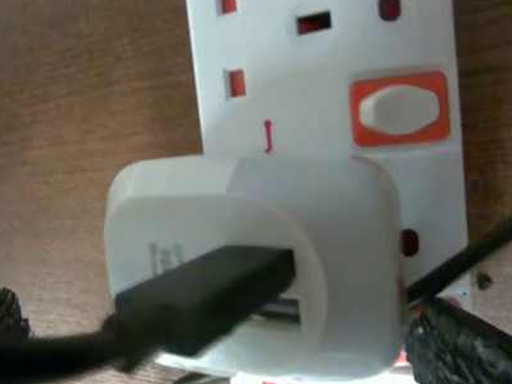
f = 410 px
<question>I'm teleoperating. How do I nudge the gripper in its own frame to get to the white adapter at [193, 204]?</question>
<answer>0.6 cm to the left, 2.9 cm up, 0.0 cm back</answer>
